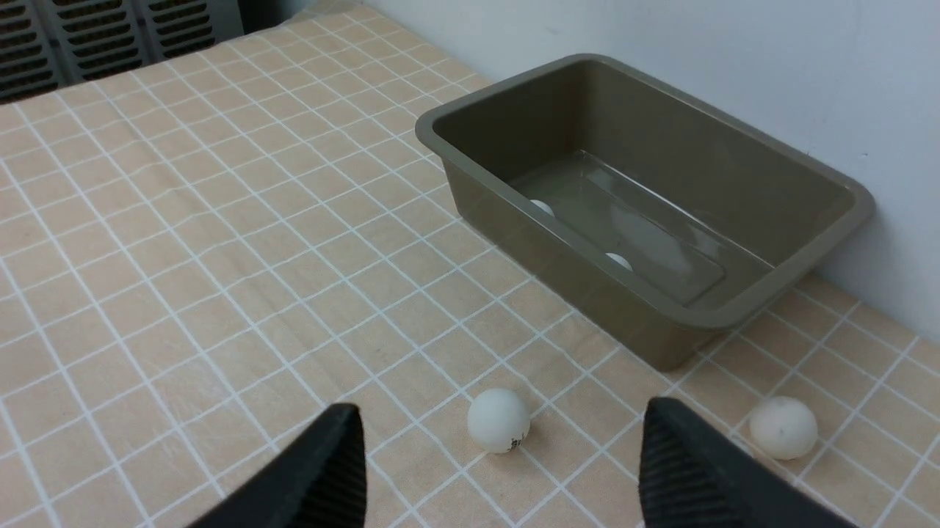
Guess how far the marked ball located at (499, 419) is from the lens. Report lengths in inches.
Approximately 16.0 in
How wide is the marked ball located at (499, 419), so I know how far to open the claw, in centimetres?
Approximately 4.0 cm
